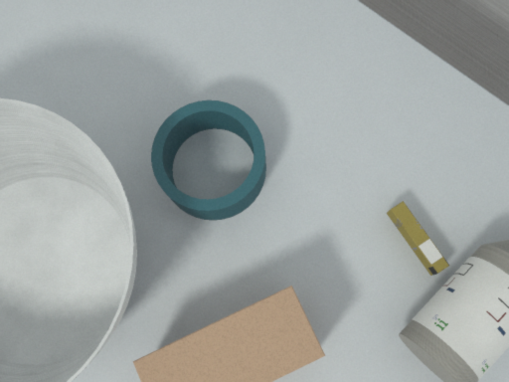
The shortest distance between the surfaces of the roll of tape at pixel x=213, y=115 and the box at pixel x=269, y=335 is 0.08 metres.
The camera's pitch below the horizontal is 78 degrees.
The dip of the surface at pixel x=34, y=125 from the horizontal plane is 78 degrees.
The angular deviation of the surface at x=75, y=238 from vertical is 90 degrees.
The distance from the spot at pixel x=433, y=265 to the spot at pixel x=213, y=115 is 0.22 metres.
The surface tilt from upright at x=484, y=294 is 69 degrees.
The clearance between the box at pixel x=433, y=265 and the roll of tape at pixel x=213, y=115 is 0.11 metres.
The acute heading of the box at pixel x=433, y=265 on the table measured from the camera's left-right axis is 57 degrees.
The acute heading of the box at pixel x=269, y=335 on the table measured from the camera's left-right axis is 25 degrees.
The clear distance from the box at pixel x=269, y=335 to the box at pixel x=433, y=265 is 0.11 metres.
